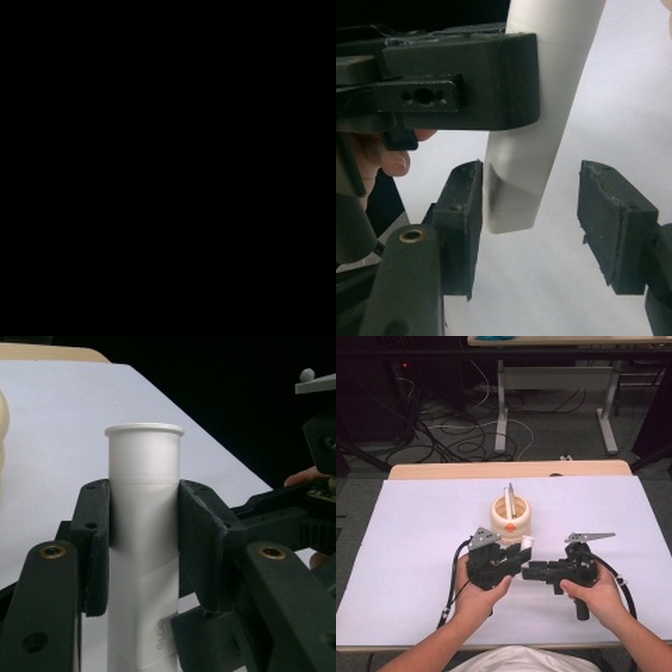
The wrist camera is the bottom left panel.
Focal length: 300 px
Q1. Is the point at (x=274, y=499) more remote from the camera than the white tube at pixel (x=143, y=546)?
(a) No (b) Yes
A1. (b)

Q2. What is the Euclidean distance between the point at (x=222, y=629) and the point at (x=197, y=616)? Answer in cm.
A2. 0.8cm

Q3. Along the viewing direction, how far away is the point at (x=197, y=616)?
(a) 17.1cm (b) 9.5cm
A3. (b)

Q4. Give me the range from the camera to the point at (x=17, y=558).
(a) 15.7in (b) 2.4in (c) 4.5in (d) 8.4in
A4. (d)

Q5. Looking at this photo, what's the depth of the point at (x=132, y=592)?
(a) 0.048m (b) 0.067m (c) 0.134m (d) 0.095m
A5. (d)

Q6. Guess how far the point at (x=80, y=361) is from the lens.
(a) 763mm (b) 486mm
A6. (b)

